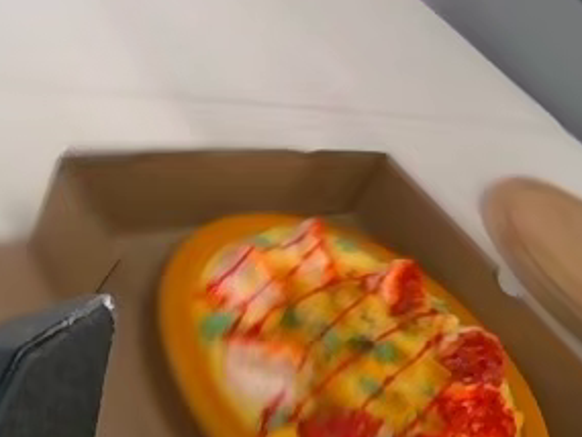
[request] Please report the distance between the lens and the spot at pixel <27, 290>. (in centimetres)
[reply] Around 27.0 cm
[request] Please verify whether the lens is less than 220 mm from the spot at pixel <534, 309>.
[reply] Nope
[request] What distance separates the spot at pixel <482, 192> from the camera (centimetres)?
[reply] Around 55.9 cm
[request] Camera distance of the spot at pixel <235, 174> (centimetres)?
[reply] Around 35.5 cm
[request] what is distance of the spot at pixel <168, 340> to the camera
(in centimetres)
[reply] Around 26.6 cm
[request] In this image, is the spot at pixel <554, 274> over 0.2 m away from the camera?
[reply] Yep
